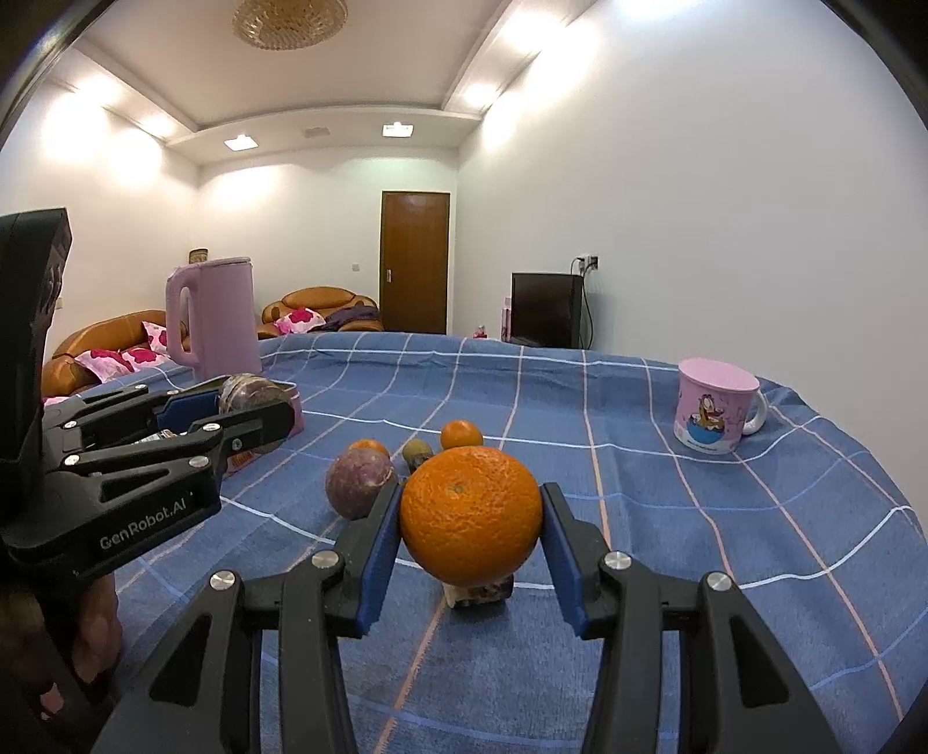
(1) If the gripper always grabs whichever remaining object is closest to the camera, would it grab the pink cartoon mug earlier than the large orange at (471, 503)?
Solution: no
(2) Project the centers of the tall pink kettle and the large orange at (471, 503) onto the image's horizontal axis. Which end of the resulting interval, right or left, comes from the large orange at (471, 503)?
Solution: right
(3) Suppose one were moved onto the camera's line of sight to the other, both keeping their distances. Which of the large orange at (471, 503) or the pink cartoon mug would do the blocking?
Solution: the large orange
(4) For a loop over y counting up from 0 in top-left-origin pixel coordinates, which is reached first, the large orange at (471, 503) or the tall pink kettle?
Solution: the tall pink kettle
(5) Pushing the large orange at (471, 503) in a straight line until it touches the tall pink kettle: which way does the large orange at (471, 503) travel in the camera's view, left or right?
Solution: left
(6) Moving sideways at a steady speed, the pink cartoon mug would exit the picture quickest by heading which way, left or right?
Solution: right
